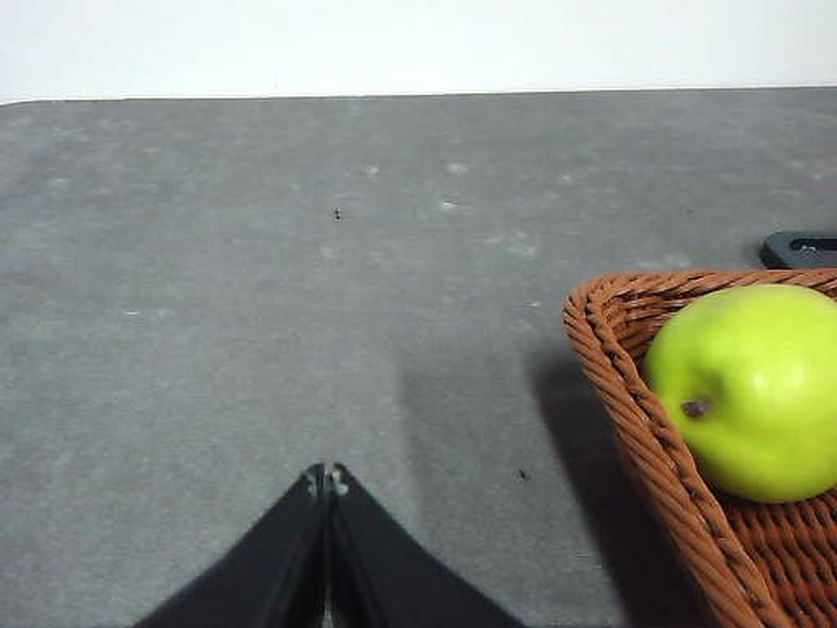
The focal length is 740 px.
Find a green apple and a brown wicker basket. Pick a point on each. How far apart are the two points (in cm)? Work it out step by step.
Green apple: pixel (741, 367), depth ≈ 23.0 cm
Brown wicker basket: pixel (733, 543), depth ≈ 18.5 cm
Offset across the image ≈ 5.0 cm
Depth offset = 23.0 − 18.5 = 4.5 cm
Distance = √(offset across the image² + depth offset²) = √(5.0² + 4.5²) = 6.7 cm
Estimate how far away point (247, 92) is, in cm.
73.2
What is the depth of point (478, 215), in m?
0.50
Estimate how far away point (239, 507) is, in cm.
28.6
